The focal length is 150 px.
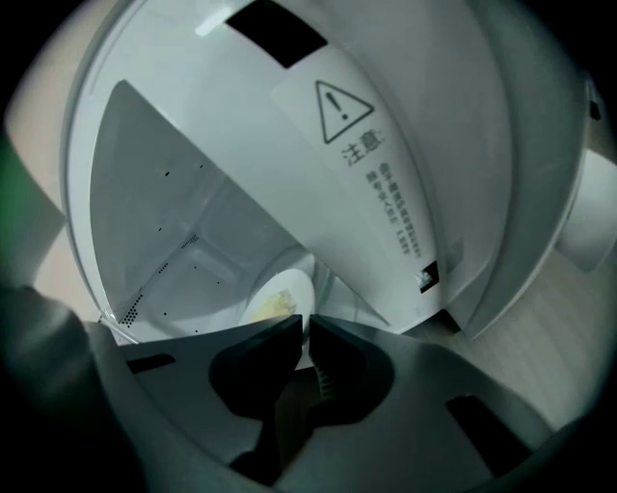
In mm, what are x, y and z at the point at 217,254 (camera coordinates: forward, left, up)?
(360, 242, -21)

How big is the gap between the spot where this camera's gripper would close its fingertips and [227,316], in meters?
0.257

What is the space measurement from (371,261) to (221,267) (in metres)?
0.397

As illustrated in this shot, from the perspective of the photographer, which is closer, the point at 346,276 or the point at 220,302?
the point at 346,276

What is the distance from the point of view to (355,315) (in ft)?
0.422

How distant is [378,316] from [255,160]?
0.148 m

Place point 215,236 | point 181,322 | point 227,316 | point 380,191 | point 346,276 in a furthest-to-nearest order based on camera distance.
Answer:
point 215,236
point 227,316
point 181,322
point 346,276
point 380,191

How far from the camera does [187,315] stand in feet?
0.728

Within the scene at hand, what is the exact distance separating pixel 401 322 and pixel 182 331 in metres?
0.336

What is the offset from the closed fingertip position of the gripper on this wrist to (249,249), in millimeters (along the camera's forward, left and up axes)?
(255, 141, 45)

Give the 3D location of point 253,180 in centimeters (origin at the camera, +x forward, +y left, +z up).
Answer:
(4.9, 2.0, 2.4)

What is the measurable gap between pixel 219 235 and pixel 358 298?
13.87 inches

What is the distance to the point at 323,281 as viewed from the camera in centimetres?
17.6

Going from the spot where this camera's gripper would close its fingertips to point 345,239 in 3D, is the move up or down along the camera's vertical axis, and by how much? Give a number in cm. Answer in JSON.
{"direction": "up", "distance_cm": 5.6}

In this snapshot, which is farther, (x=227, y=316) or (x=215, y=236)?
(x=215, y=236)

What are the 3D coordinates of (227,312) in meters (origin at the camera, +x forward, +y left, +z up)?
(0.285, 0.177, -0.146)

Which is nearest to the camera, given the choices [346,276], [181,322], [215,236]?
[346,276]

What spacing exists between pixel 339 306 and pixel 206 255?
0.359 m

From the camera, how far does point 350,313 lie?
13.3cm

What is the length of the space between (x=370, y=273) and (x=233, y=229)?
1.127 ft

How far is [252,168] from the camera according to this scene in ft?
0.152

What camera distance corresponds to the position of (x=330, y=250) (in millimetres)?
64

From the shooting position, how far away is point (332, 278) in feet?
0.558

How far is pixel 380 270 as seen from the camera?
6.8 centimetres

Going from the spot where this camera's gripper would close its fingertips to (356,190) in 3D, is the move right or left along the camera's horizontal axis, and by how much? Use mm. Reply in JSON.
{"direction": "right", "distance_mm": 24}

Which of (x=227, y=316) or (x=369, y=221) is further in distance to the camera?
(x=227, y=316)

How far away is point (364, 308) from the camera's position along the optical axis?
0.124 metres
